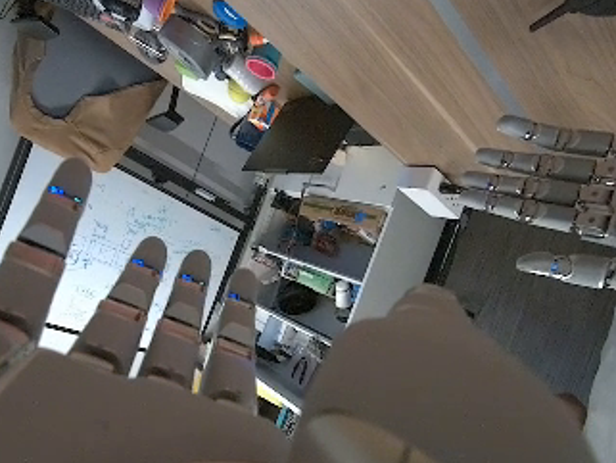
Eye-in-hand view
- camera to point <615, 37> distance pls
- Looks like 46.8 centimeters.
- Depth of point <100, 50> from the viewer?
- 160.4 centimeters from the camera.
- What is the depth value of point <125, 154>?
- I'd estimate 194.7 centimeters.
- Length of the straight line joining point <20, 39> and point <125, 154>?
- That's roughly 58.8 centimeters.
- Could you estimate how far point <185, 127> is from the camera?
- 232.6 centimeters or so.
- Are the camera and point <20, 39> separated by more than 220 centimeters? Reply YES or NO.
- NO
